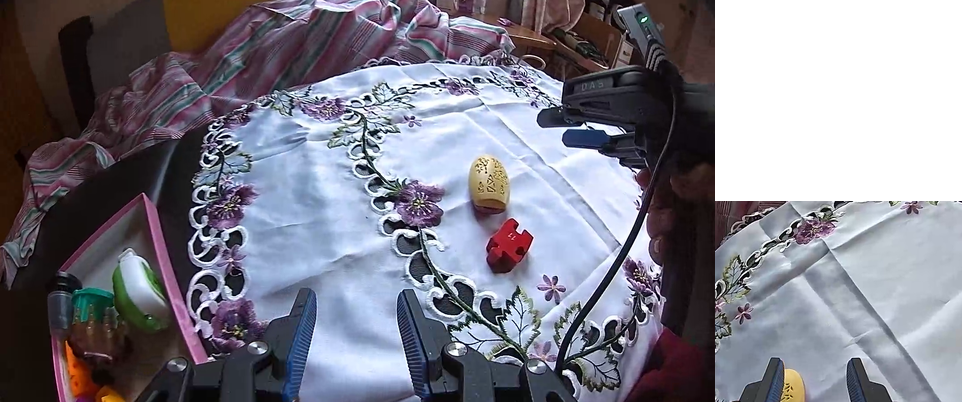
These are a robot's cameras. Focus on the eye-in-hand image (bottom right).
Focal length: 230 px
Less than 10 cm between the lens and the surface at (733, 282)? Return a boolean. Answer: False
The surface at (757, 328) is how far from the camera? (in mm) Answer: About 254 mm
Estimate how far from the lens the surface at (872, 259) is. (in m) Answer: About 0.257 m
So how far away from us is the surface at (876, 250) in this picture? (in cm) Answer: About 26.2 cm
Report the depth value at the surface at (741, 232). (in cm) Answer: About 36.1 cm
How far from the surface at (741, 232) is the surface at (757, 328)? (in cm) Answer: About 20.1 cm
